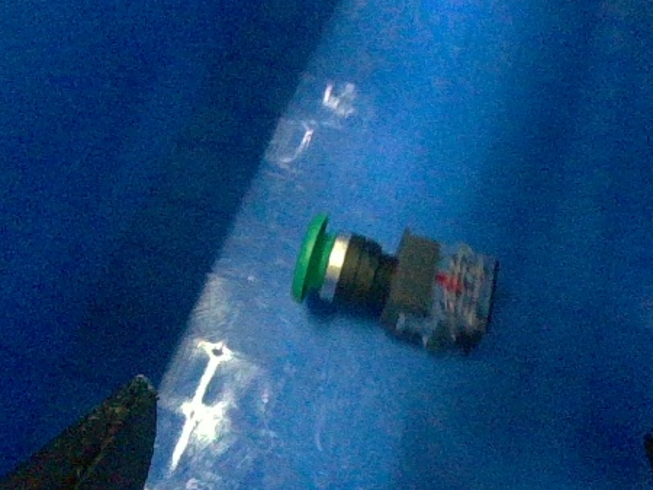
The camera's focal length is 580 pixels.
Checking: how far is the green button located at (391, 279) from my camera right now? Answer: 22.9 cm
From the camera, how far is the spot at (319, 415)? Answer: 22.5 cm
From the green button located at (391, 279), how far is the spot at (211, 116)? Answer: 13.7 cm
Say the depth of the spot at (441, 437). Answer: 22.0 cm
Estimate the real-world distance between the spot at (441, 437) and the spot at (177, 295). Answer: 12.5 cm
What's the range from the camera to the spot at (241, 300)? Answer: 25.2 cm
Depth reading at the spot at (177, 295)? Answer: 25.3 cm
Order the spot at (124, 315) and the spot at (211, 116) by distance to the camera: which is closest? Answer: the spot at (124, 315)
